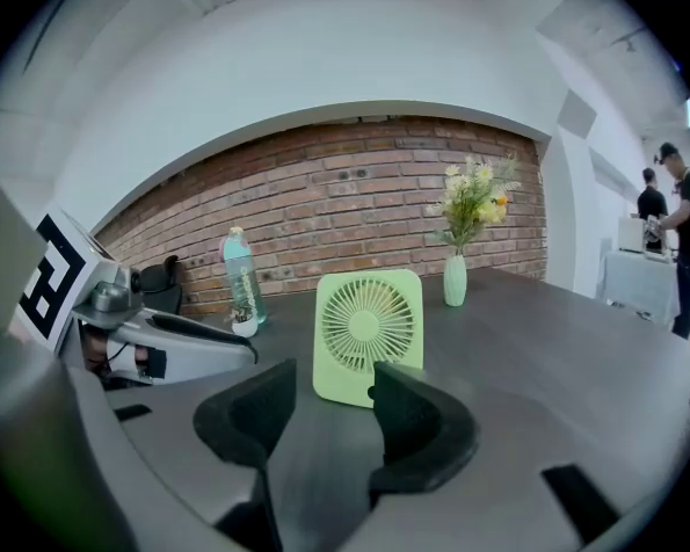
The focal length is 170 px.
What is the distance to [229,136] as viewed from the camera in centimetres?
48.7

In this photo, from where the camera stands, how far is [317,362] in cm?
21.1

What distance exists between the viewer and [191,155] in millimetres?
503

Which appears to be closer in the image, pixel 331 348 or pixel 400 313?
pixel 400 313

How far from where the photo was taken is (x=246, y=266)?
0.421 meters

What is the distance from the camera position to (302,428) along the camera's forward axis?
158mm

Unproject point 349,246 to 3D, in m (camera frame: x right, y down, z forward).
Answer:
(0.019, -0.118, 0.691)

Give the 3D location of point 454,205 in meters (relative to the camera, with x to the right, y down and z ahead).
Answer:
(0.230, -0.147, 0.324)

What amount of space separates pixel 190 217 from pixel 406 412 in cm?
104.0

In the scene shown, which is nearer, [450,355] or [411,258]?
[450,355]

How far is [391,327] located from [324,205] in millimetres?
594

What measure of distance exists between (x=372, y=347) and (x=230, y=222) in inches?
31.00

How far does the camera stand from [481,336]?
0.267 meters

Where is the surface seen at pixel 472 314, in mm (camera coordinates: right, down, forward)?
(290, 87, 346)

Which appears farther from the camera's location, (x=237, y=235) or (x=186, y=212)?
(x=186, y=212)

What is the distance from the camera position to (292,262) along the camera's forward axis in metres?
0.704

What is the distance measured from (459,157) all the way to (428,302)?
670 mm

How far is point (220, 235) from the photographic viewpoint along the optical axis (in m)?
0.680

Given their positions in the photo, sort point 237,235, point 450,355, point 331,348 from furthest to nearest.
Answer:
point 237,235
point 450,355
point 331,348

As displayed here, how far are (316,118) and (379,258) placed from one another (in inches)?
23.53

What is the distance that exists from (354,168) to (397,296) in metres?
0.623

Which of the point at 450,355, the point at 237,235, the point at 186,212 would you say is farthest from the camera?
the point at 186,212

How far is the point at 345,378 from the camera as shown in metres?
0.193
